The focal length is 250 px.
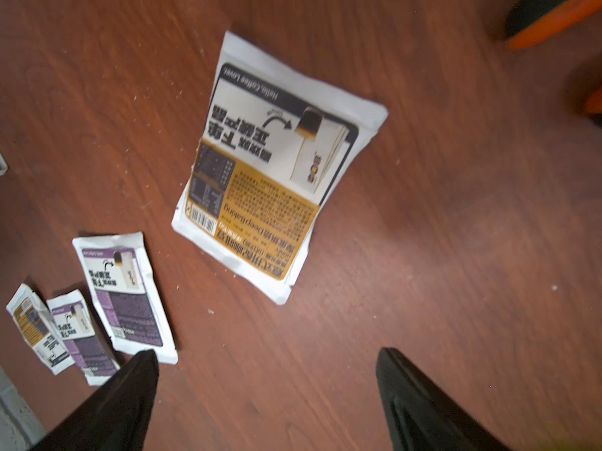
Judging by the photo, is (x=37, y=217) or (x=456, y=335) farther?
(x=37, y=217)

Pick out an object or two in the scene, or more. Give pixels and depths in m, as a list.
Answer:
- orange-handled pliers (552, 23): 0.087 m
- red-brown wooden tabletop (466, 273): 0.140 m

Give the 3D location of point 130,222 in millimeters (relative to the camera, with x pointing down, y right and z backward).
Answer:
(-2, -145, -197)

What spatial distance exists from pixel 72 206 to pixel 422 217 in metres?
0.286

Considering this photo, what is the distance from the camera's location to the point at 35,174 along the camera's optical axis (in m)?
0.214

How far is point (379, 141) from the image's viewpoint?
130 millimetres

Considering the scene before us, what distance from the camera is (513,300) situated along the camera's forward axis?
139 millimetres

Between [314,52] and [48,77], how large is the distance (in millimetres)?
213

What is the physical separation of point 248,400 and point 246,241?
0.153m

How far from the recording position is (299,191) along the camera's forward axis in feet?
0.447

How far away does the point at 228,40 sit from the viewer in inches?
4.95

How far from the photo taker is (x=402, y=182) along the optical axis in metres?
0.134

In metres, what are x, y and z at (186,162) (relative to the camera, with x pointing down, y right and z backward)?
(-0.040, -0.079, -0.164)

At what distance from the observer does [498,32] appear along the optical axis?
0.350ft

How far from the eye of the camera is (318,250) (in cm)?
15.9

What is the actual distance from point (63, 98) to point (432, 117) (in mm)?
257

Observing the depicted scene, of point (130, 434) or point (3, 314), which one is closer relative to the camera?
point (130, 434)

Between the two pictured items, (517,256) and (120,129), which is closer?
(517,256)
